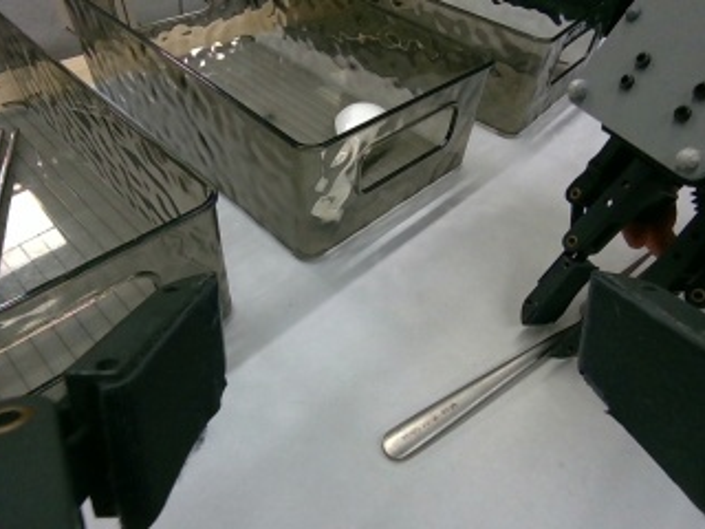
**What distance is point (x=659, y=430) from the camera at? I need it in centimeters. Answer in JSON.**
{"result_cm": 7.5}

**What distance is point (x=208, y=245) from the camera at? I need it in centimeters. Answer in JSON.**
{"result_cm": 19.7}

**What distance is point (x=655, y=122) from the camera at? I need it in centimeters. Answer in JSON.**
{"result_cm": 15.3}

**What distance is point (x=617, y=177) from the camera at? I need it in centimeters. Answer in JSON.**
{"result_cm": 20.4}

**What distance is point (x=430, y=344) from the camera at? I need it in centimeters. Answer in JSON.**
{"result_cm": 23.8}

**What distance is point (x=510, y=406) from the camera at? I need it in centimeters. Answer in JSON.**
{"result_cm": 21.8}

